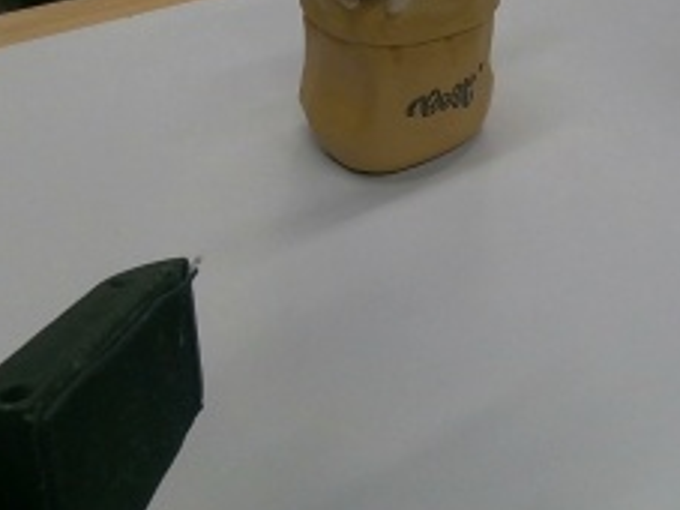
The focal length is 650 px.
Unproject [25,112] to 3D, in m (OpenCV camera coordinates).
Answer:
(-0.153, -0.070, 0.335)

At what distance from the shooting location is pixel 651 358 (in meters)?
0.204

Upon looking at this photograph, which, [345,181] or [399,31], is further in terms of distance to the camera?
[345,181]

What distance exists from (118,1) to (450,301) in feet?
1.176

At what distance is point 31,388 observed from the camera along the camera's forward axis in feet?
0.216

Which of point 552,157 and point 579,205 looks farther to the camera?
point 552,157

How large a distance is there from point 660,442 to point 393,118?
0.150 metres

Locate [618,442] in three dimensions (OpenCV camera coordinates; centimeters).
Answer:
(8.3, 5.6, 18.5)

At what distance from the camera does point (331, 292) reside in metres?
0.236

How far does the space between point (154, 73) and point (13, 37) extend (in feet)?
0.460

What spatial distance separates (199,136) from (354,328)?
137 millimetres

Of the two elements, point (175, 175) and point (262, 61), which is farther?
point (262, 61)

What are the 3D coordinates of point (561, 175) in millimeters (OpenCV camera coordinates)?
(96, -34, 272)

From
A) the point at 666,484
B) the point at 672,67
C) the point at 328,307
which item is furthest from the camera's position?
the point at 672,67

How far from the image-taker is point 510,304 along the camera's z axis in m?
0.225

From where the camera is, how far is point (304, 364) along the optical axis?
0.215 m

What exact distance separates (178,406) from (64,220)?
0.208 metres

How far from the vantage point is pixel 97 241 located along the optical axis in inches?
10.43

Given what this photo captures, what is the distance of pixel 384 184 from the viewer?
27.6 cm

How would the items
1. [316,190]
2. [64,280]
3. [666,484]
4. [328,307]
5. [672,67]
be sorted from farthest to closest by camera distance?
1. [672,67]
2. [316,190]
3. [64,280]
4. [328,307]
5. [666,484]

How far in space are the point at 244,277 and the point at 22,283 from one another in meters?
0.082

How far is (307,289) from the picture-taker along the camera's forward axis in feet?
0.781

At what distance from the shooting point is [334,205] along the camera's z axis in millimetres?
269
